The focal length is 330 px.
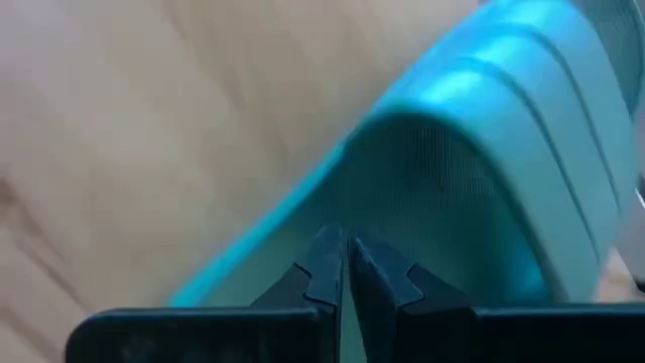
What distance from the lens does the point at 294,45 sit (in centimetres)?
15.9

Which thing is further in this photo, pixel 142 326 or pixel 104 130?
pixel 104 130

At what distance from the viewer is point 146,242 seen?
0.146 metres

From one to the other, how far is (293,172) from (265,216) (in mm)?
25

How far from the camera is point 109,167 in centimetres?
14.0

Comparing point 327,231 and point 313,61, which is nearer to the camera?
point 327,231

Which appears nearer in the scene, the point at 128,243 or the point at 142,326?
the point at 142,326

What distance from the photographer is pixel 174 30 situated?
14.4 centimetres

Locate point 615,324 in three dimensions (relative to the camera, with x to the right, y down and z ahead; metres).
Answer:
(0.032, 0.015, 0.036)

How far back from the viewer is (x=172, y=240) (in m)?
0.149

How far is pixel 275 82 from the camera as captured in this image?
0.517 feet

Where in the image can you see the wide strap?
(454, 171)

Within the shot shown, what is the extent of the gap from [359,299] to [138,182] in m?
0.111

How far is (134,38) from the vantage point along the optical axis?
14.0 cm

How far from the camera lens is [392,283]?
2.62 inches

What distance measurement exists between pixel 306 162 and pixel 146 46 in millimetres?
87

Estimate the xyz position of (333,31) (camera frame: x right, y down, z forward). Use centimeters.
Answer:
(0.5, -7.5, 16.3)

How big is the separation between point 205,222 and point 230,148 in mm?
36
